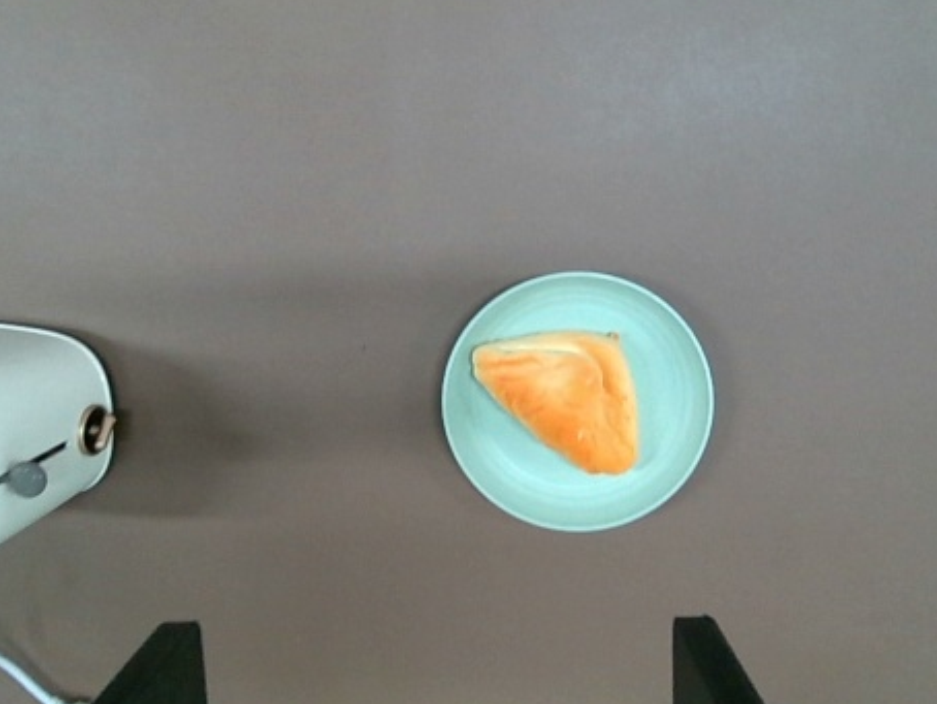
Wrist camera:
Question: What about the pale green plate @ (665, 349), within 0.3 metres of the jaw tips? (Y/N)
Answer: N.

Question: Are my fingertips within 0.7 metres of the triangular orange pastry? (Y/N)
Answer: Y.

